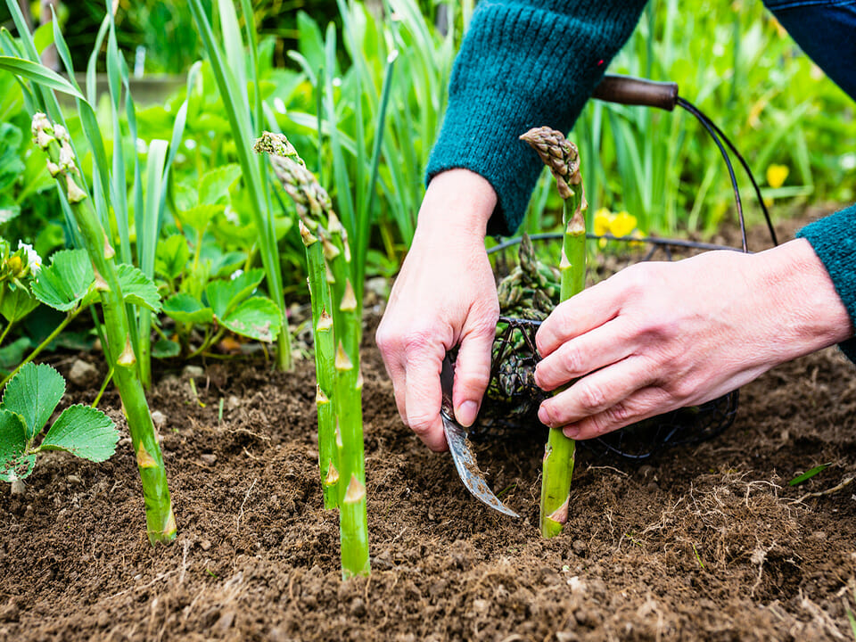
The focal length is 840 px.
Q1. What's the distance to the harvesting knife from the camera position?
A1. Around 19.2 inches

Q2. What distance is the green leaf at (83, 433) from the camera at?
A2. Around 18.8 inches

Q3. How far from the camera would you say the green asparagus spear at (344, 343) is?
A3. Around 15.3 inches

Q4. Which has the larger depth value, the spot at (780, 263) or the spot at (526, 27)?
A4. The spot at (526, 27)

Q5. Guess how far the spot at (626, 322) is from the lens.
A5. Around 17.3 inches

Q6. Looking at this photo, what's the depth of the spot at (647, 325)?
A6. Around 17.2 inches

